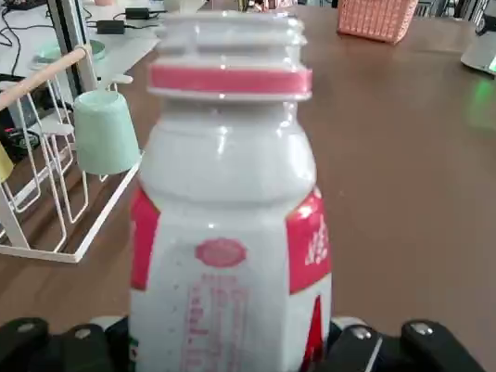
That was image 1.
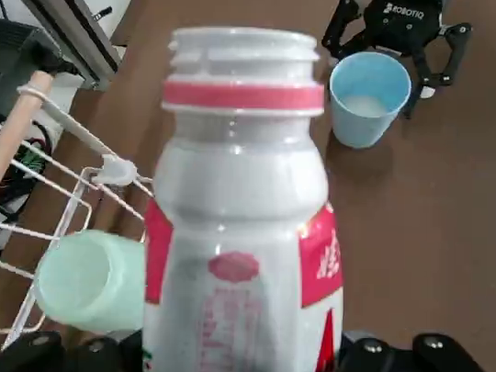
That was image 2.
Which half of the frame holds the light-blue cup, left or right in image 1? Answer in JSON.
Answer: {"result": "left"}
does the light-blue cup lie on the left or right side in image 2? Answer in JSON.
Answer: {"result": "right"}
